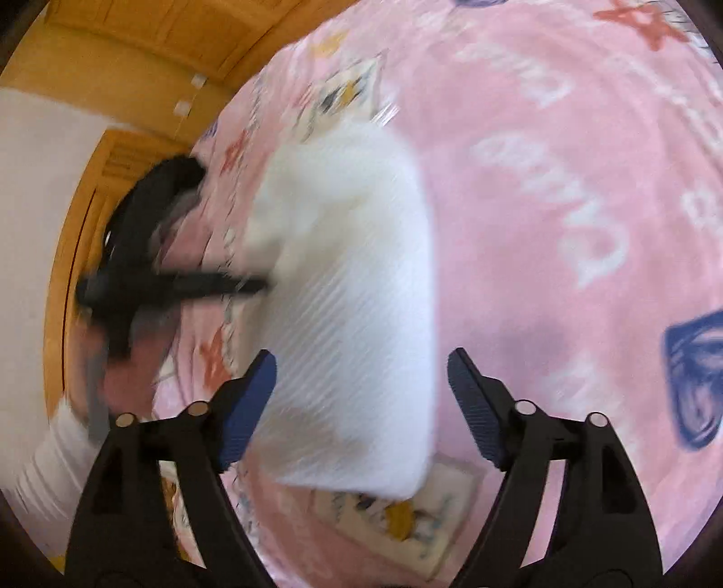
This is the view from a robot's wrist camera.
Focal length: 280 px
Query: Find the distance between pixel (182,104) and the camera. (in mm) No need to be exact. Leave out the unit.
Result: 1002
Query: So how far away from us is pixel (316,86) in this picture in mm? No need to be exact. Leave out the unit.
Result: 425
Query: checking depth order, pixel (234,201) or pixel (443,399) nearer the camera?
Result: pixel (443,399)
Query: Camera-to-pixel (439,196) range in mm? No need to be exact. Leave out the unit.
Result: 224
